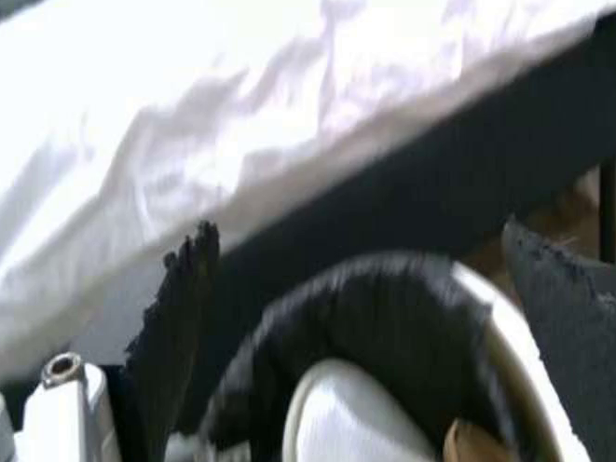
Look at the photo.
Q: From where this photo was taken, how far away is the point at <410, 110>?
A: That's 0.520 m.
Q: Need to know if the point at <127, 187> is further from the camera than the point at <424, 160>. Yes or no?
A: No
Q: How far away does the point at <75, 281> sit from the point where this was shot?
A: Somewhere near 0.499 m.
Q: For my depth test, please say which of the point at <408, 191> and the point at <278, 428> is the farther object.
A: I'd go with the point at <408, 191>.
